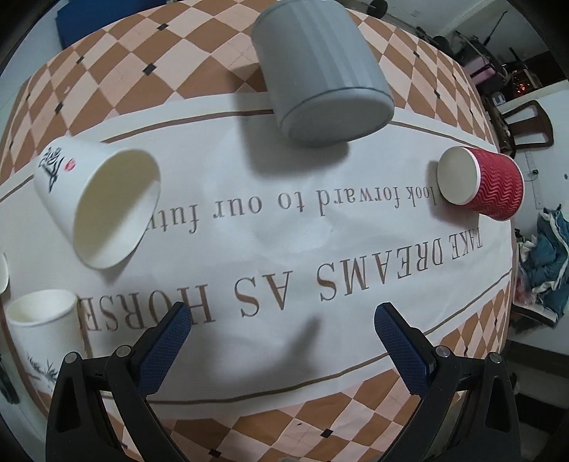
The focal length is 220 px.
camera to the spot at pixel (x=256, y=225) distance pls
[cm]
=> About 14.4 centimeters from the camera.
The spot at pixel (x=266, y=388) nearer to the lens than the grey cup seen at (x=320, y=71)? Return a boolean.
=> False
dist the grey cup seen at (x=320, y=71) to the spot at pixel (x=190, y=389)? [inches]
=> Approximately 8.9 inches.
